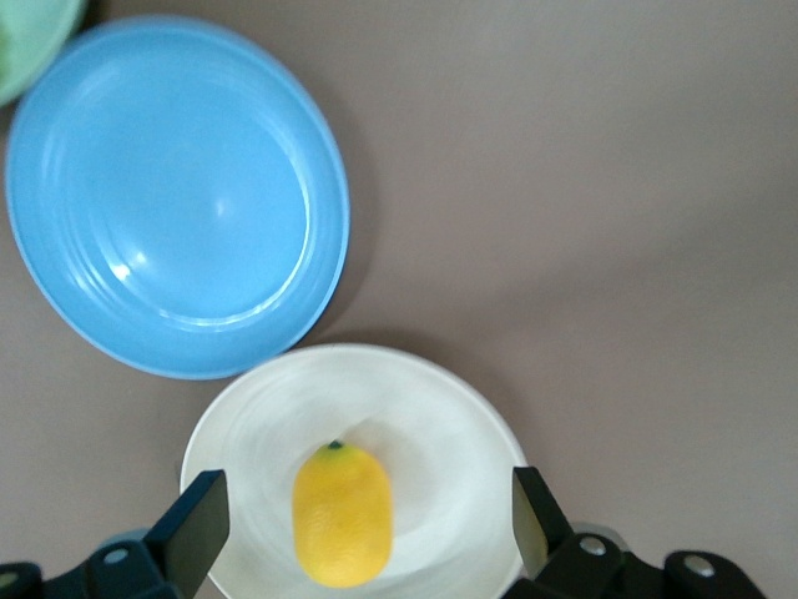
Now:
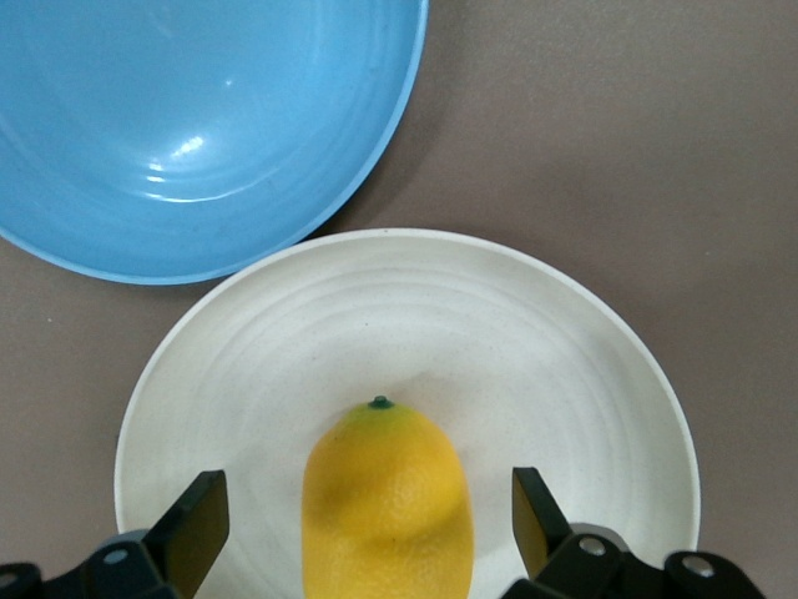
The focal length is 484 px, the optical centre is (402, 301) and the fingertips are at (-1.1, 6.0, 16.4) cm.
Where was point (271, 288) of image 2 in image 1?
[268, 376]
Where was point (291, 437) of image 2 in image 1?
[286, 460]
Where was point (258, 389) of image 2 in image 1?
[264, 432]
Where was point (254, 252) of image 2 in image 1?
[257, 356]
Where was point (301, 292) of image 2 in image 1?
[287, 375]
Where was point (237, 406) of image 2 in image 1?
[251, 442]
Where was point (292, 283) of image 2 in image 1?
[281, 371]
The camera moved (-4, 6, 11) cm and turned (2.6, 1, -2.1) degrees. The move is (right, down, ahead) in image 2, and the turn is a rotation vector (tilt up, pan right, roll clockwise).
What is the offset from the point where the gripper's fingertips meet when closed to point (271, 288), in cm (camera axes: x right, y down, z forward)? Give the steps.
Match in image 1: (268, 376)
Lens distortion: small
Without the rotation = (268, 376) rotated by (-2.6, -1, 2.1) degrees = (255, 394)
Disparity in y = 394 − 288 = 106 px
Pixels from centre = 394 − 301 = 93 px
Depth = (focal length × move down − pixels from centre × move ahead) ÷ disparity = (484 × 6 − 93 × 11) ÷ 106 = (2904 − 1023) ÷ 106 = 1881 ÷ 106 = 17.7 cm
Right of the camera = (x − centre x) × depth ÷ focal length = (271 − 402) × 17.7 ÷ 484 = -4.8 cm
Down from the camera = (y − centre y) × depth ÷ focal length = (288 − 301) × 17.7 ÷ 484 = -0.5 cm
From the fingertips = (right, down, depth) − fingertips = (-4.8, -0.5, 17.7) − (-1.1, 6.0, 16.4) = (-3.7, -6.5, 1.3) cm
Between the fingers? no
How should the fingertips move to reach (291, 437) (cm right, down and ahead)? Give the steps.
Match in image 1: (286, 460)
Lens distortion: small
Without the rotation = (286, 460) rotated by (-2.6, -1, 2.1) degrees = (269, 481)
Disparity in y = 481 − 437 = 44 px
Pixels from centre = 481 − 301 = 180 px
Depth = (focal length × move down − pixels from centre × move ahead) ÷ disparity = (484 × 6 − 180 × 11) ÷ 44 = (2904 − 1980) ÷ 44 = 924 ÷ 44 = 21.0 cm
Right of the camera = (x − centre x) × depth ÷ focal length = (291 − 402) × 21.0 ÷ 484 = -4.8 cm
Down from the camera = (y − centre y) × depth ÷ focal length = (437 − 301) × 21.0 ÷ 484 = 5.9 cm
From the fingertips = (right, down, depth) − fingertips = (-4.8, 5.9, 21.0) − (-1.1, 6.0, 16.4) = (-3.7, -0.1, 4.6) cm
Between the fingers? no
